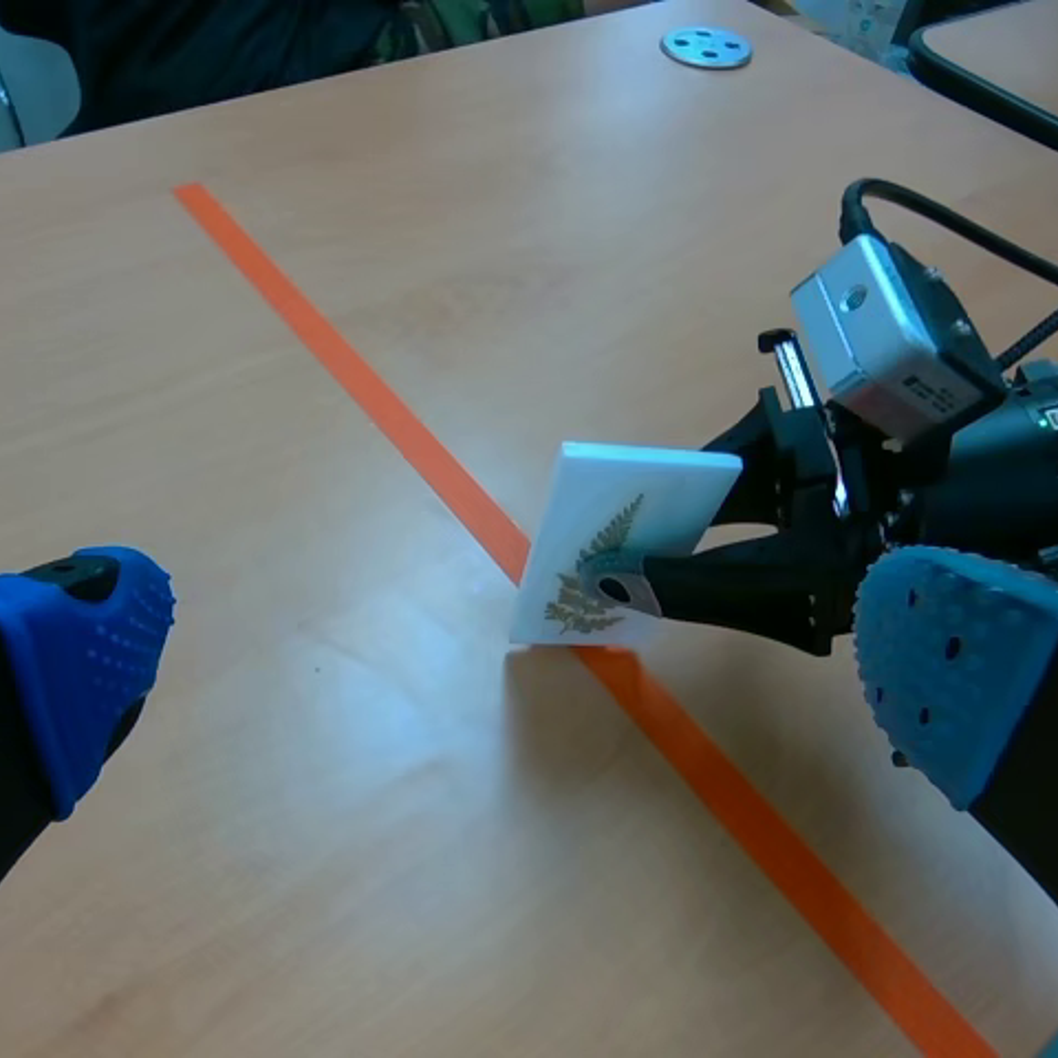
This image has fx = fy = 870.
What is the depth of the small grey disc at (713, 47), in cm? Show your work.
True size: about 7.0 cm
Edges: (661, 42), (751, 51)
Size in pixels = sqrt((751 - 661)^2 + (51 - 42)^2) = 90 px
Depth = focal length * true size / size in pixels = 870 * 7.0 / 90 = 67.7 cm
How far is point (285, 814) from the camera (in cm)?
29.8
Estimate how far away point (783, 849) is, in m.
0.297
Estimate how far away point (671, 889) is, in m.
0.288
